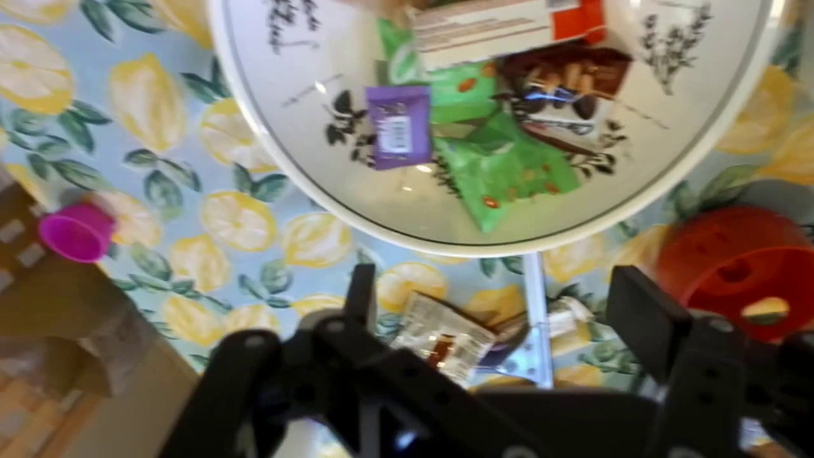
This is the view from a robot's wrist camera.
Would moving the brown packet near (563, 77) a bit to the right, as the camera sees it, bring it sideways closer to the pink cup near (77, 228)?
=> No
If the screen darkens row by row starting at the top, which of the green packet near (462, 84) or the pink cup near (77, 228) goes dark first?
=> The green packet
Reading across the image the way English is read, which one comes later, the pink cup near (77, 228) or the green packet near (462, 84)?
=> The green packet
